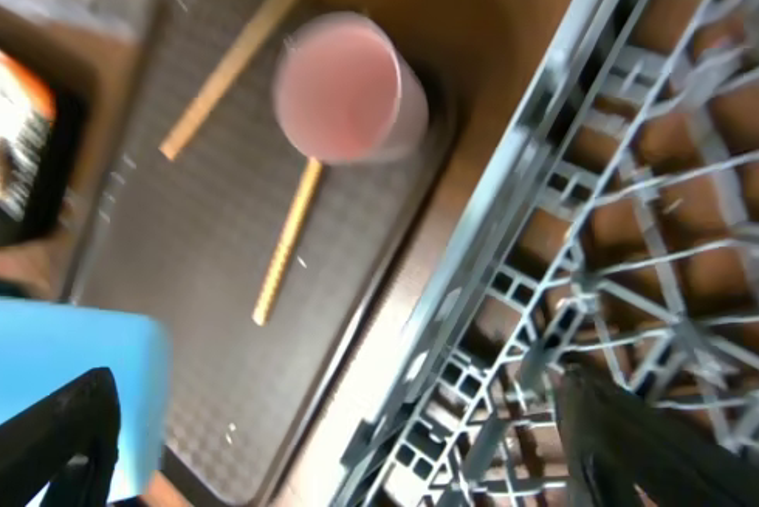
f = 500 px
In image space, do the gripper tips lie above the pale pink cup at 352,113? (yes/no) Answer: No
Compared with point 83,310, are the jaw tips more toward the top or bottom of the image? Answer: Bottom
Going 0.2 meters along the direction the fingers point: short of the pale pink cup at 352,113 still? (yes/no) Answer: Yes
